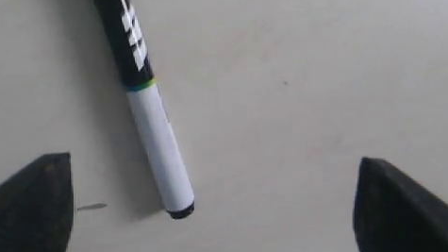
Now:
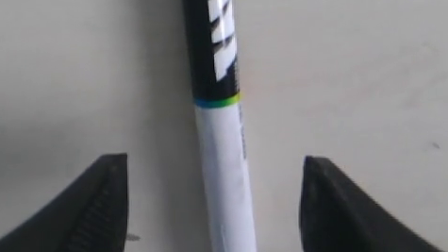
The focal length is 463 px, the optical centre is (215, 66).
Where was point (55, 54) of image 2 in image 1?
[14, 80]
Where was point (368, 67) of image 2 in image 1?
[232, 42]
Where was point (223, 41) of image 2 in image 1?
[136, 43]
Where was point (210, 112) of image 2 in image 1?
[138, 93]
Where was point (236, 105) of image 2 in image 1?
[154, 85]
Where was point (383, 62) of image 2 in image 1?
[241, 37]
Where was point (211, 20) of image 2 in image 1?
[126, 30]
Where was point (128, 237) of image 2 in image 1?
[94, 207]
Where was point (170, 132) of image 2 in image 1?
[111, 118]
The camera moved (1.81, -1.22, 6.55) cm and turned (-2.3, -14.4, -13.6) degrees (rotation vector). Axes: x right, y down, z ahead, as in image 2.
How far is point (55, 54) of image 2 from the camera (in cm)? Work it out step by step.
In image 1: (14, 80)
Lens distortion: small
Corrected for the turn = (14, 80) rotated by (2.3, 14.4, 13.6) degrees = (144, 30)
Disparity in x = 144 - 55 = 89 px
Pixels from centre = 144 - 215 = -71 px
Depth = (focal length · move right - pixels from centre · move ahead) / disparity = (463 · 1.81 - (-71) · 6.55) / 89 = (838.03 - (-465.05)) / 89 = 1303.08 / 89 = 14.6 cm
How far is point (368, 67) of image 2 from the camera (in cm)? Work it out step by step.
In image 1: (232, 42)
Lens distortion: small
Corrected for the turn = (232, 42) rotated by (2.3, 14.4, 13.6) degrees = (359, 41)
Disparity in y = 41 - 67 = -26 px
Pixels from centre = 41 - 66 = -25 px
Depth = (focal length · move down - pixels from centre · move ahead) / disparity = (463 · (-1.22) - (-25) · 6.55) / (-26) = (-564.86 - (-163.75)) / (-26) = -401.11 / (-26) = 15.4 cm
